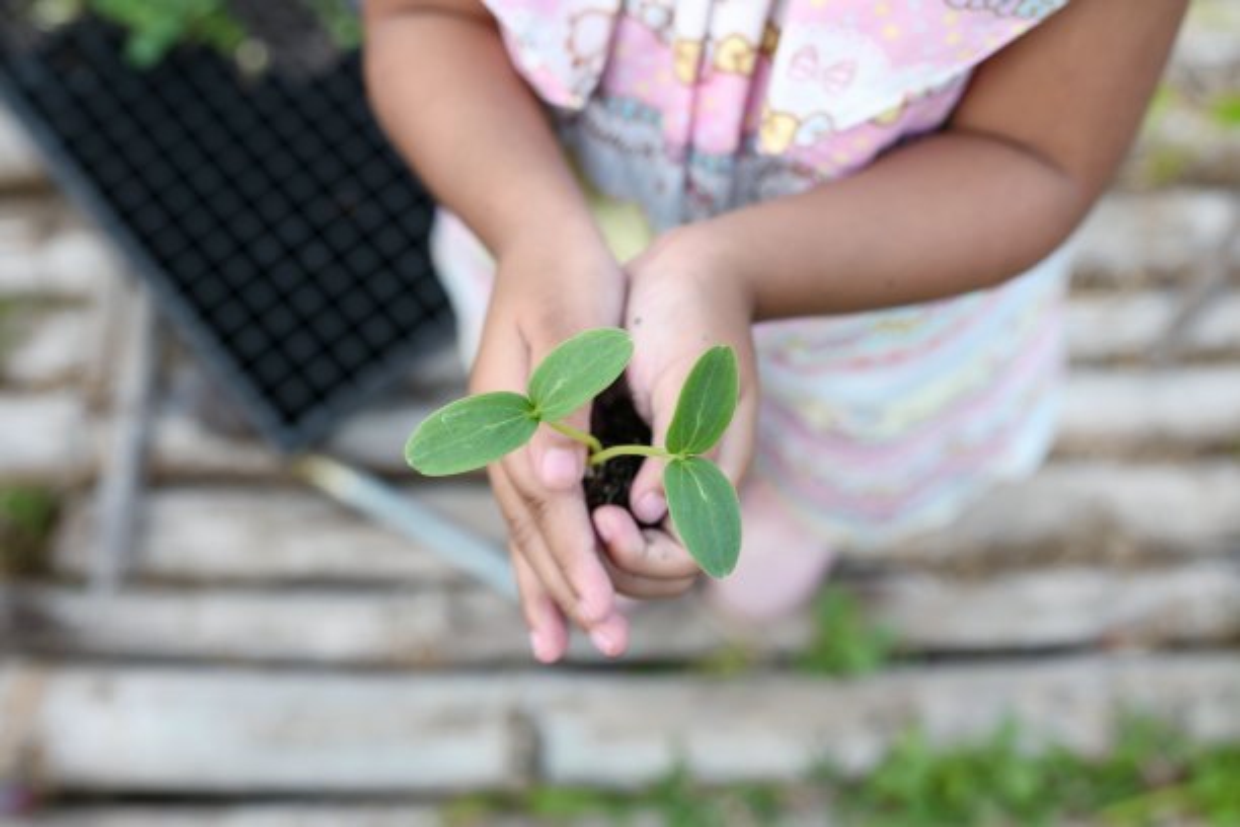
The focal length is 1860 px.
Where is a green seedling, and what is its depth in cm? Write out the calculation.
Pixel: (580, 386)
Endpoints: (438, 410), (730, 483)
Apparent size = sqrt((730 - 438)**2 + (483 - 410)**2) = 301 px
Physical size ~ 8.2 cm
Depth = focal length * physical size / apparent size = 1860 * 8.2 / 301 = 50.7 cm
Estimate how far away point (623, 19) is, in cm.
60.0
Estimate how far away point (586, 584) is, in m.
0.553
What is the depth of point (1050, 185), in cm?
60.9
